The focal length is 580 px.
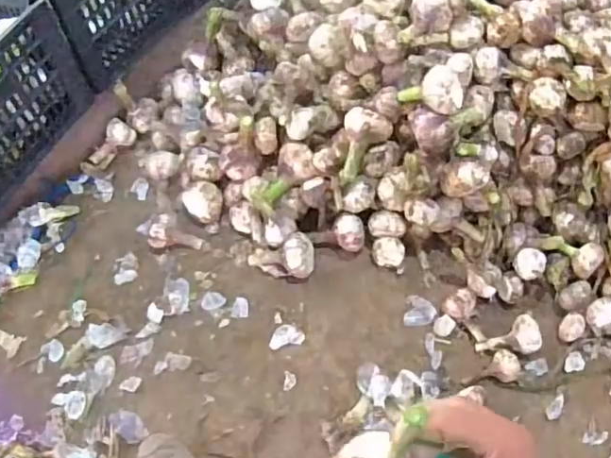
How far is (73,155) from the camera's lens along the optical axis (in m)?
0.984

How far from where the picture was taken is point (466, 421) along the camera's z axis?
31.7 centimetres

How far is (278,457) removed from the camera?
2.343 ft

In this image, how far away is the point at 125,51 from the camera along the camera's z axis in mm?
921

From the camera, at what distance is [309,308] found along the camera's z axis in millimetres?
820

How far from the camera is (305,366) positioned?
0.781 metres
